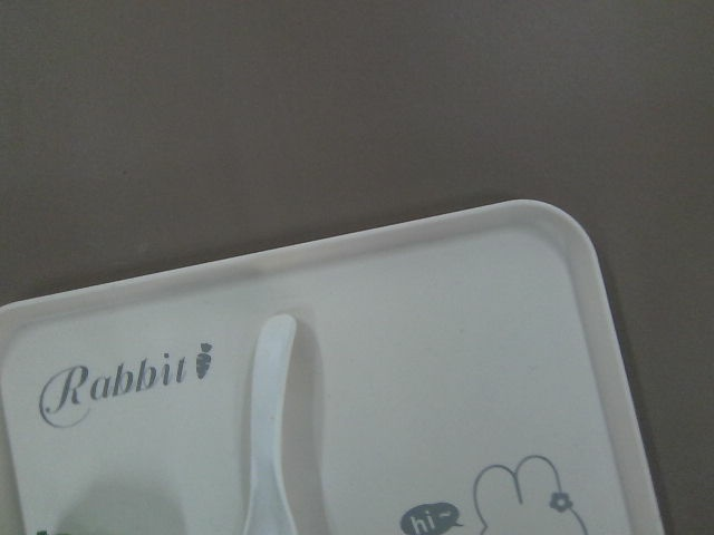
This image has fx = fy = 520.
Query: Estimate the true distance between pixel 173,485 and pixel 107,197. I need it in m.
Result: They're about 0.143 meters apart.
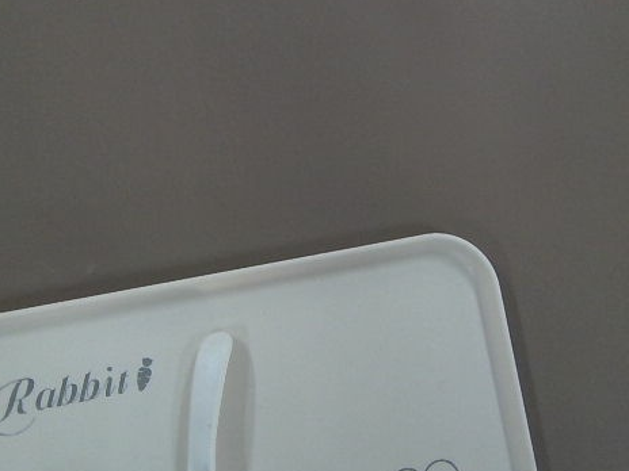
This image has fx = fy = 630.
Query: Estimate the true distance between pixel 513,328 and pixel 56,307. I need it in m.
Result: They're about 0.245 meters apart.
